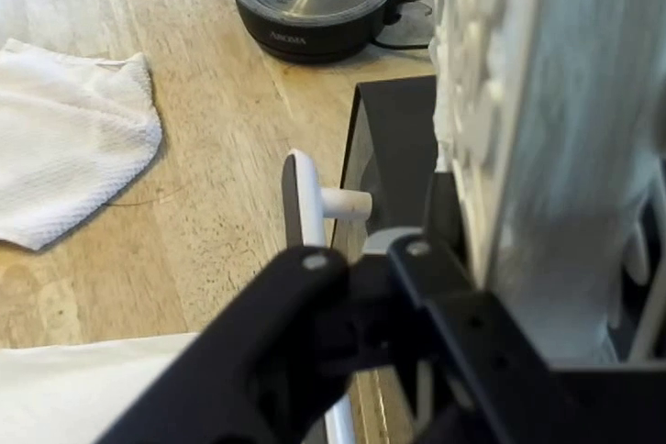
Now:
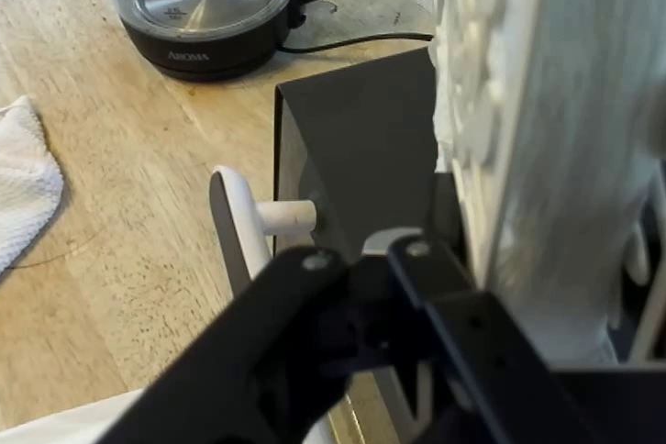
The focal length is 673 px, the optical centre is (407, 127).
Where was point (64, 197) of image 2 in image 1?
[160, 150]
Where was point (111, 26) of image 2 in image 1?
out of view
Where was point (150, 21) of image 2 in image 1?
[259, 1]
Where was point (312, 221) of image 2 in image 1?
[367, 212]
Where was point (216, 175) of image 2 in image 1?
[290, 156]
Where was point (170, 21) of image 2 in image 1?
[276, 4]
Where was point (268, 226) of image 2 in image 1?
[328, 210]
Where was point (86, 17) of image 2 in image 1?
out of view
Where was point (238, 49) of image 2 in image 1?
[333, 38]
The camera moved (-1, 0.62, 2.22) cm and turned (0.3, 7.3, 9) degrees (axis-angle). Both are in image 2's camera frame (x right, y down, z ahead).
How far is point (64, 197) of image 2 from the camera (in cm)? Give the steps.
Match in image 1: (160, 150)
Lens distortion: small
With the camera's turn undone = (160, 150) rotated by (-0.3, -7.3, -9) degrees = (65, 202)
Disparity in y = 202 - 197 = 5 px, too small to triangulate
Depth ≈ 49.4 cm
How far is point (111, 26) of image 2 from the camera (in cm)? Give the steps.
Match in image 1: out of view, so can't triangulate
Depth ≈ 63.1 cm
